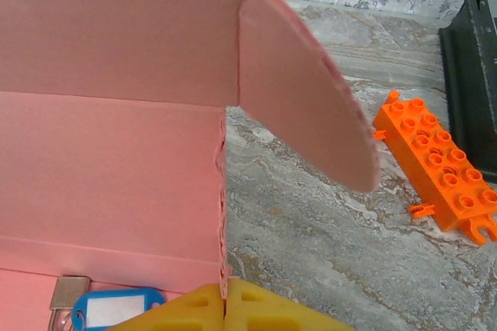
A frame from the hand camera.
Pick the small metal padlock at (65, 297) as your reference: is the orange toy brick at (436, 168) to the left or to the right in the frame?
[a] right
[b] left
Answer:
a
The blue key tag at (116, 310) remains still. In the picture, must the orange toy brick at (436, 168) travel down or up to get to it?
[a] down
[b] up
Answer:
a
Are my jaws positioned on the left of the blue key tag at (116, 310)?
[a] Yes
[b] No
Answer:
b
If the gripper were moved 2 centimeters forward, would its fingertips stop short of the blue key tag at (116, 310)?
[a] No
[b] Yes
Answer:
b
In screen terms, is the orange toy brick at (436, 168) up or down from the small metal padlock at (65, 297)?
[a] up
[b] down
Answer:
a
